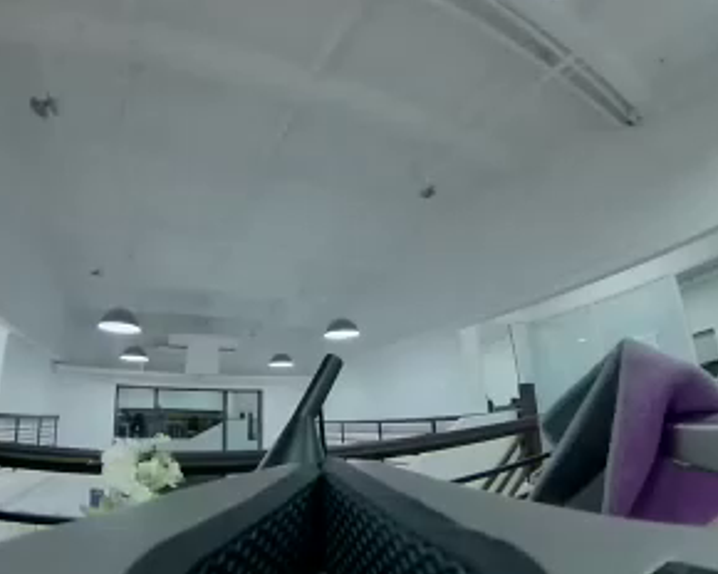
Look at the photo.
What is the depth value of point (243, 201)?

Approximately 4.10 m.

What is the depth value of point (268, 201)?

Approximately 4.15 m.

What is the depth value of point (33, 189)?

Approximately 3.22 m.

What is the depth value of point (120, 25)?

Approximately 1.96 m.

